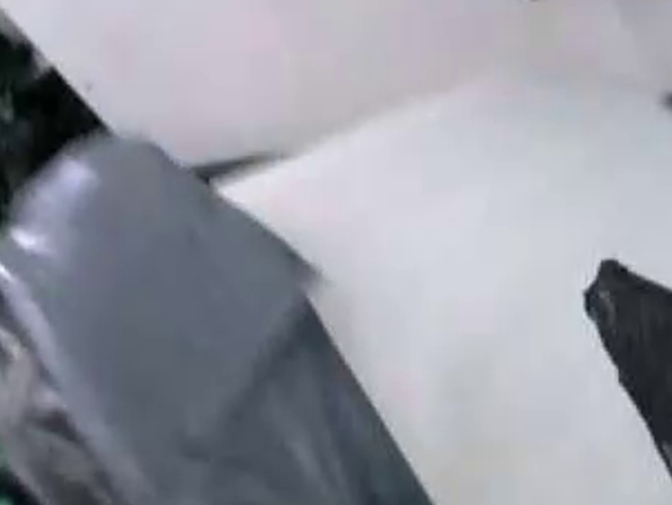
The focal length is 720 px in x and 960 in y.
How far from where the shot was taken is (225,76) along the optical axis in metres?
0.77

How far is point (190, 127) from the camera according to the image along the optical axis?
0.87 meters

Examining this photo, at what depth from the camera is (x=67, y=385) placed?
0.15 meters

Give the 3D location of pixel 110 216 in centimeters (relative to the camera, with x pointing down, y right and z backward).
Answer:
(-0.7, -5.4, -16.7)

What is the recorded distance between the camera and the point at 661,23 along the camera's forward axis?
54.0 cm

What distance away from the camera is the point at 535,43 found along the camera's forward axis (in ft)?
1.94

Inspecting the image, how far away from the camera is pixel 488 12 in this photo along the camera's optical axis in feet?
1.92

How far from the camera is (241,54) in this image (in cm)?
72.7

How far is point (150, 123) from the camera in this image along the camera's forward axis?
0.89 metres

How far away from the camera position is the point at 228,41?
718 millimetres
